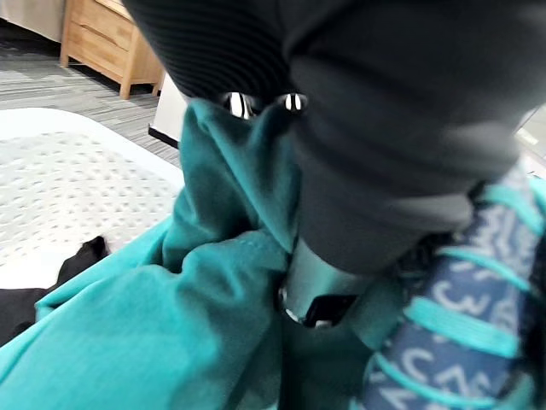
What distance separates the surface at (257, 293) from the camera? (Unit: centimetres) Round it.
Its depth is about 8 centimetres.
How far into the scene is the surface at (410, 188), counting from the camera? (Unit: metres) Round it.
It's 0.06 metres away.
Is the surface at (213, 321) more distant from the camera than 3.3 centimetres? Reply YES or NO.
YES.
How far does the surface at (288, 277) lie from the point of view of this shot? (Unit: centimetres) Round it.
Roughly 8 centimetres.
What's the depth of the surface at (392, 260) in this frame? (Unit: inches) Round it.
About 3 inches.
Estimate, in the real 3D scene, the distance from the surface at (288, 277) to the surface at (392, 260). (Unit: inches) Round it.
Just about 1 inch.
